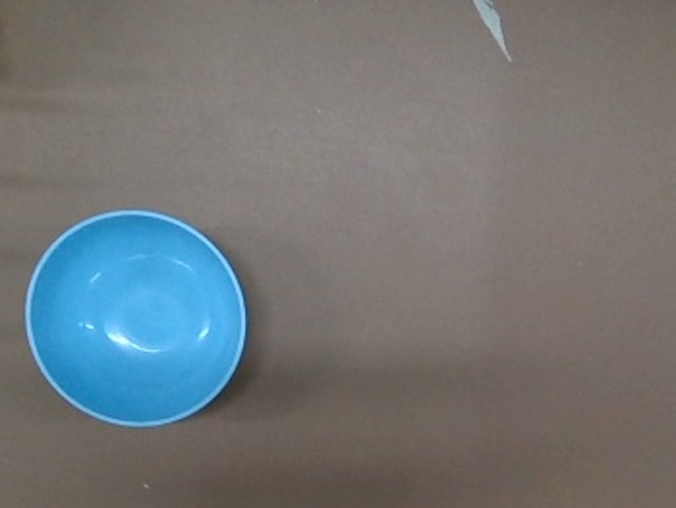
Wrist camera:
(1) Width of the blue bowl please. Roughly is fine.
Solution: about 138 millimetres
